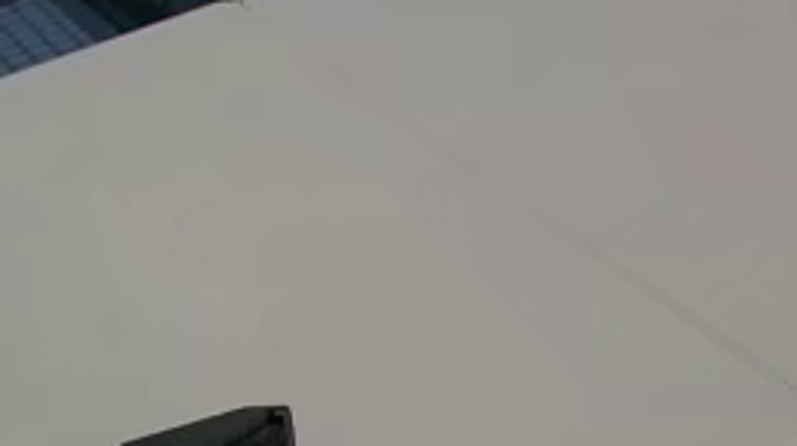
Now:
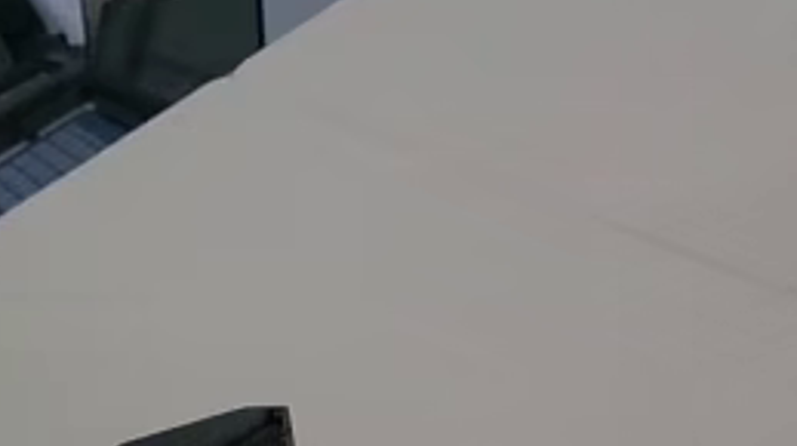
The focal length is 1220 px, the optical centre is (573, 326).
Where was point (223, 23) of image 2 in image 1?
out of view
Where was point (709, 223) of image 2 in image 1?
[725, 296]
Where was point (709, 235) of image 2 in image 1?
[724, 309]
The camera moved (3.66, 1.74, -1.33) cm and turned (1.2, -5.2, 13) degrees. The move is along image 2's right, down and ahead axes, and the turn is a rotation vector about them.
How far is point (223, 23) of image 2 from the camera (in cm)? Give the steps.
Match in image 1: out of view, so can't triangulate
Depth by eye ≈ 85.8 cm
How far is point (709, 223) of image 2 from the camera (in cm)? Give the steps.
Match in image 1: (725, 296)
Lens distortion: small
Corrected for the turn = (725, 296) rotated by (-1.2, 5.2, -13) degrees = (830, 275)
Shift in x = 830 - 709 = 121 px
Pixels from centre = 830 - 573 = 257 px
Depth = (focal length · move right - pixels from centre · move ahead) / shift = (1220 · 3.66 - 257 · (-1.33)) / 121 = (4465.2 - (-341.81)) / 121 = 4807.01 / 121 = 39.7 cm
